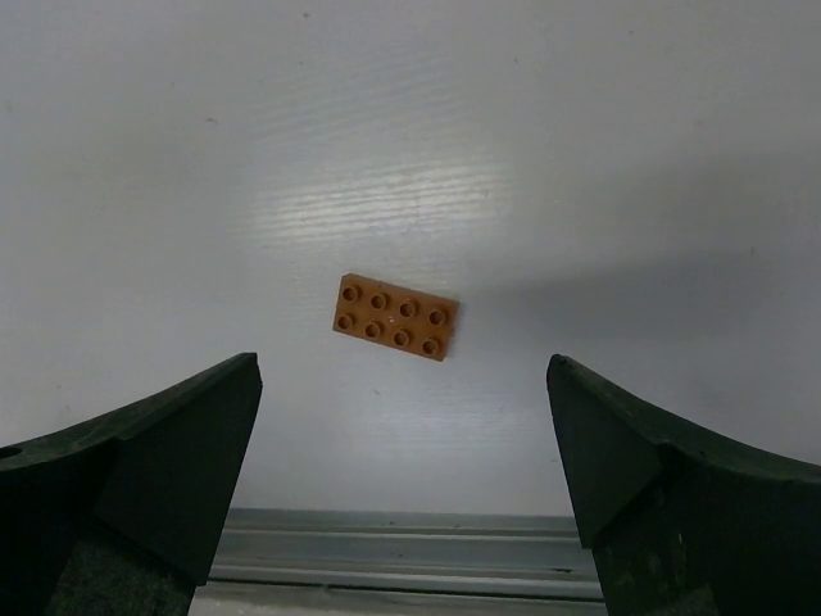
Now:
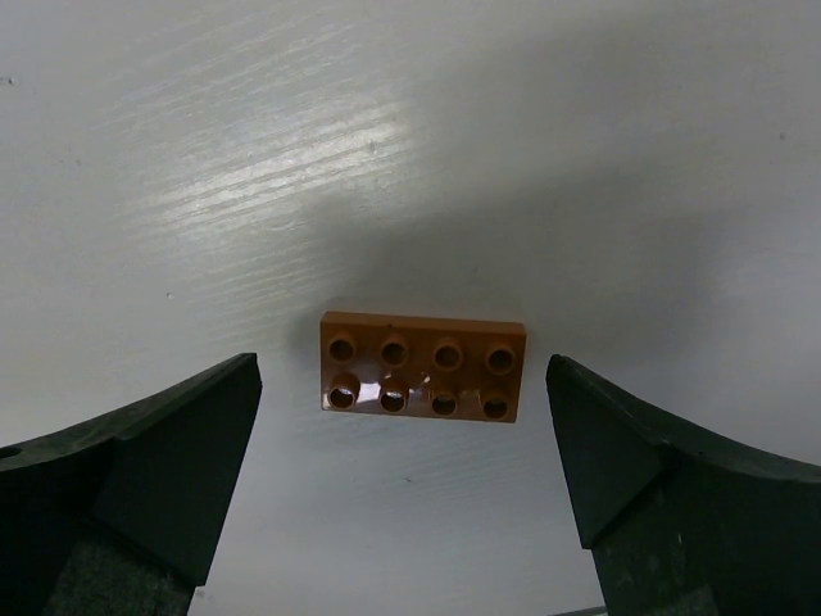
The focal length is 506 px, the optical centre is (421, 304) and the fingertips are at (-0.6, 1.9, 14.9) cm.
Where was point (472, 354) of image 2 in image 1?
[422, 312]
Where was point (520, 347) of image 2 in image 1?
[449, 311]
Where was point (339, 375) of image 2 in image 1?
[346, 310]
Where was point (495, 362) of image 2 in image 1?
[432, 318]
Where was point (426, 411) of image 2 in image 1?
[390, 342]
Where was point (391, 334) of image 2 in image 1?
[379, 290]
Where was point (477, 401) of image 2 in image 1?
[420, 341]
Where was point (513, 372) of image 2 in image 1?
[443, 327]
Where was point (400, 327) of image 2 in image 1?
[387, 288]
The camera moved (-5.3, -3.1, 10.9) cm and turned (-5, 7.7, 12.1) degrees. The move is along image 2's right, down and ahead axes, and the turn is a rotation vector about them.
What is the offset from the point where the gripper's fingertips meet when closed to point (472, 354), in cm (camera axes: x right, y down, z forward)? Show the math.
In image 1: (422, 312)
Lens distortion: small
Without the rotation = (422, 312) rotated by (5, -7.7, -12.1) degrees = (351, 275)
Shift in x = 351 - 472 = -121 px
Pixels from centre = 351 - 421 = -70 px
Depth = (focal length * move right - pixels from centre * move ahead) / shift = (506 * (-5.3) - (-70) * 10.9) / (-121) = (-2681.8 - (-763)) / (-121) = -1918.8 / (-121) = 15.9 cm
Right of the camera = (x - centre x) * depth / focal length = (472 - 421) * 15.9 / 506 = 1.6 cm
Down from the camera = (y - centre y) * depth / focal length = (354 - 304) * 15.9 / 506 = 1.6 cm
Offset = (right, down, depth) - fingertips = (1.6, 1.6, 15.9) - (-0.6, 1.9, 14.9) = (2.2, -0.3, 1.0) cm
Between the fingers? maybe
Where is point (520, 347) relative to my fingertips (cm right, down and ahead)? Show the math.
In image 1: (449, 311)
Lens distortion: small
Without the rotation = (449, 311) rotated by (5, -7.7, -12.1) degrees = (378, 268)
Shift in x = 378 - 520 = -142 px
Pixels from centre = 378 - 421 = -43 px
Depth = (focal length * move right - pixels from centre * move ahead) / shift = (506 * (-5.3) - (-43) * 10.9) / (-142) = (-2681.8 - (-468.7)) / (-142) = -2213.1 / (-142) = 15.6 cm
Right of the camera = (x - centre x) * depth / focal length = (520 - 421) * 15.6 / 506 = 3.1 cm
Down from the camera = (y - centre y) * depth / focal length = (347 - 304) * 15.6 / 506 = 1.3 cm
Offset = (right, down, depth) - fingertips = (3.1, 1.3, 15.6) - (-0.6, 1.9, 14.9) = (3.7, -0.6, 0.7) cm
Between the fingers? maybe
